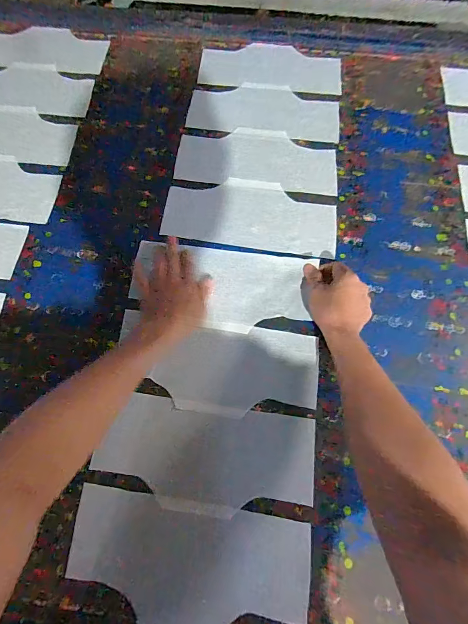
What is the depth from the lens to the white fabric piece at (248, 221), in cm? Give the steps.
Edge pixels: (165, 204), (336, 231)
Real size across the line of sight ≈ 29.8 cm
Size in pixels = √((336 − 165)² + (231 − 204)²) = 173 px
Focal length ≈ 350 px
Depth = focal length × real size ÷ size in pixels = 350 × 29.8 ÷ 173 = 60.3 cm
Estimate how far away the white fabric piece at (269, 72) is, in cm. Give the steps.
Edge pixels: (200, 62), (340, 72)
Real size across the line of sight ≈ 29.1 cm
Size in pixels = √((340 − 200)² + (72 − 62)²) = 140 px
Depth = focal length × real size ÷ size in pixels = 350 × 29.1 ÷ 140 = 72.8 cm
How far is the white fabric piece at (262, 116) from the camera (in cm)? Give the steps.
Edge pixels: (189, 106), (339, 121)
Real size across the line of sight ≈ 29.6 cm
Size in pixels = √((339 − 189)² + (121 − 106)²) = 151 px
Depth = focal length × real size ÷ size in pixels = 350 × 29.6 ÷ 151 = 68.6 cm
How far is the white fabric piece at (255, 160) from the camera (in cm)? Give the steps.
Edge pixels: (177, 152), (335, 169)
Real size across the line of sight ≈ 29.5 cm
Size in pixels = √((335 − 177)² + (169 − 152)²) = 159 px
Depth = focal length × real size ÷ size in pixels = 350 × 29.5 ÷ 159 = 64.9 cm
